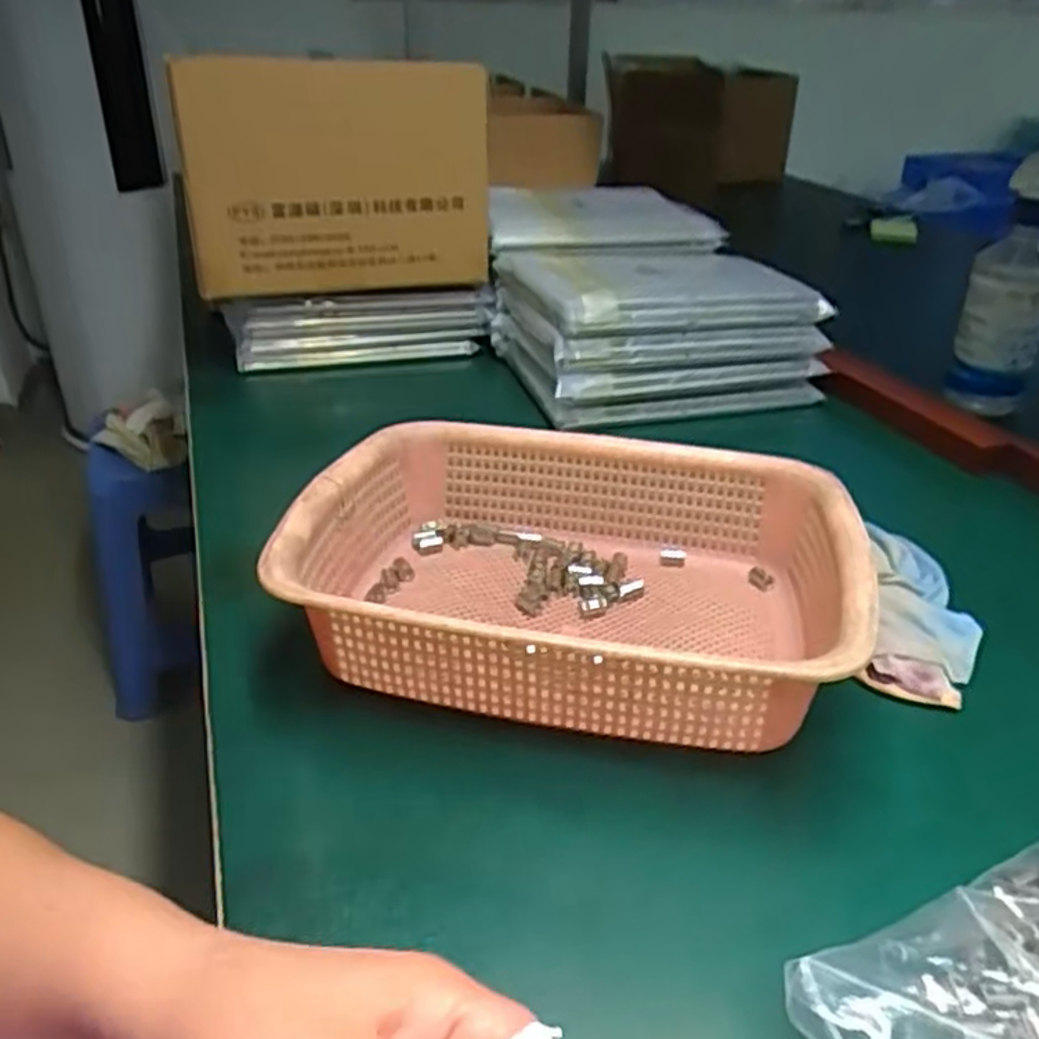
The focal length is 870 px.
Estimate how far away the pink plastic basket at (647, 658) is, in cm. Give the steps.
Endpoints: (265, 541), (878, 619)
Physical size ≈ 34.0 cm
Apparent size = √((878 − 265)² + (619 − 541)²) = 618 px
Depth = focal length × physical size ÷ apparent size = 870 × 34.0 ÷ 618 = 47.9 cm
